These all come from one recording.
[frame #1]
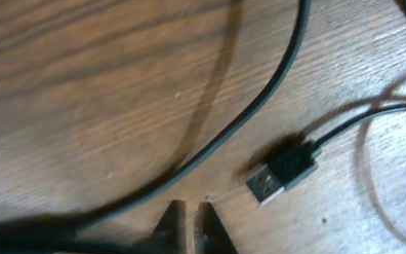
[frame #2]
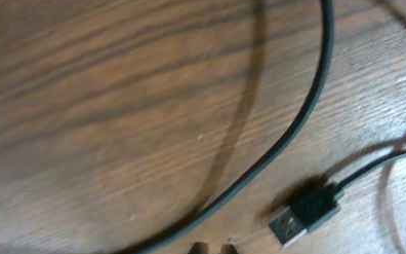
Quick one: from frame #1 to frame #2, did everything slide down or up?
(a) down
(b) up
(a) down
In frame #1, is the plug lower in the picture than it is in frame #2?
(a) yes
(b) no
(b) no
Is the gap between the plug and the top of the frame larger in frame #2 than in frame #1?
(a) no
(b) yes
(b) yes
